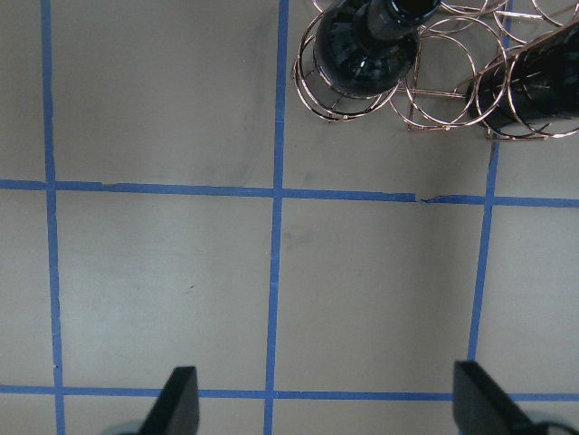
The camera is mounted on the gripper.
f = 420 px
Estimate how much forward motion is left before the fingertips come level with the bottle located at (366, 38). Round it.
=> Close to 0.11 metres.
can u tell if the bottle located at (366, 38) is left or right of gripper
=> From what I can see, right.
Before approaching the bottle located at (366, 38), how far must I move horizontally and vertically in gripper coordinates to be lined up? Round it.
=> It's 0.03 metres to the right and 0.16 metres up in the gripper's frame.
